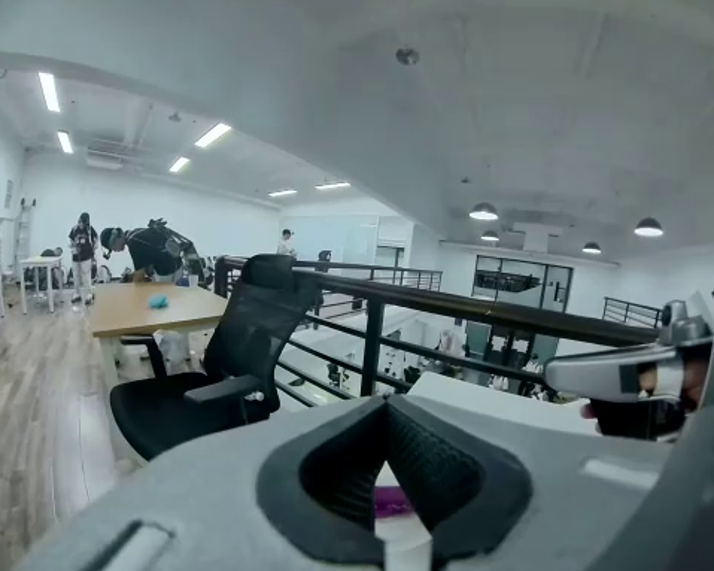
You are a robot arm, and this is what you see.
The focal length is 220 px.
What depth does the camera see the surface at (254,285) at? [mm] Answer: 1123 mm
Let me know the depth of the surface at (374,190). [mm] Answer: 3485 mm
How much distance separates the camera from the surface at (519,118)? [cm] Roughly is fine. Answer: 248 cm
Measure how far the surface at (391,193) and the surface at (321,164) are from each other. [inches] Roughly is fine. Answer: 67 in
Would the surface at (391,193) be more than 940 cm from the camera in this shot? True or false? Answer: false
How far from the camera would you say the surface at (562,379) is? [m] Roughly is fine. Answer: 0.12 m
